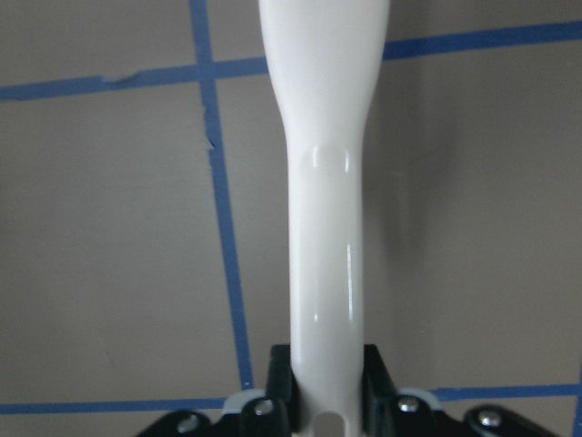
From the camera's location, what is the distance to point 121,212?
0.908 feet

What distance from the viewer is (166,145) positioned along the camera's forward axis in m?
0.261

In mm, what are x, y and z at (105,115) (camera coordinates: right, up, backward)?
(-117, 62, -258)

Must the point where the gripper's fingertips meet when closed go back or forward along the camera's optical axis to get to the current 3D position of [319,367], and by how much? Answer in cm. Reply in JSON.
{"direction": "back", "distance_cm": 2.9}

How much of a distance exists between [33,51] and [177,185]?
0.375ft

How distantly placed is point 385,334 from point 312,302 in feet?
0.575

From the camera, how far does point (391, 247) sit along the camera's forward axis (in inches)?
10.65

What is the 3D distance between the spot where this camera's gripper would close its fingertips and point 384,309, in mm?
133

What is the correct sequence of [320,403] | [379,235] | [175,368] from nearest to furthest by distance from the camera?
[320,403]
[379,235]
[175,368]

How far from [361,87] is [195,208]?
0.549 feet

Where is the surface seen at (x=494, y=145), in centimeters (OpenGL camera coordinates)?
(11.7, 4.1, -24.8)

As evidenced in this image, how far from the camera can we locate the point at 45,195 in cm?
27.7

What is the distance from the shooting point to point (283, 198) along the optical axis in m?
0.266

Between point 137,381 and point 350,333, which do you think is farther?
point 137,381

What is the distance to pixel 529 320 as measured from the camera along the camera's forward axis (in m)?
0.278

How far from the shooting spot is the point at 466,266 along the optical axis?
0.271 m

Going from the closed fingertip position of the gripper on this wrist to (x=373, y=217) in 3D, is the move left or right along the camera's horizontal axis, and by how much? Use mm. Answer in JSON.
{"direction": "right", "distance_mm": 38}

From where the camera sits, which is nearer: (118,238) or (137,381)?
(118,238)

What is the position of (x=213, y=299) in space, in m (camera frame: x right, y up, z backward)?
(-0.058, -0.058, -0.291)

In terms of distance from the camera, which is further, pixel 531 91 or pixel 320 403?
pixel 531 91

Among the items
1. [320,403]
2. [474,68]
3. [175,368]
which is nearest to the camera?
[320,403]

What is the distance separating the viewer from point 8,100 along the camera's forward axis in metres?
0.259

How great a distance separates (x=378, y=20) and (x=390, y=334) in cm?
21.5

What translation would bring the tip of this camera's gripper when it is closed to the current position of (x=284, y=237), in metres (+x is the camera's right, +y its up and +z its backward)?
(-0.019, 0.046, -0.114)

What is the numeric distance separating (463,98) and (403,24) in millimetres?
54

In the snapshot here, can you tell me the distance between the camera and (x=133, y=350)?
0.307 metres

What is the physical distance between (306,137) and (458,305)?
19.9 centimetres
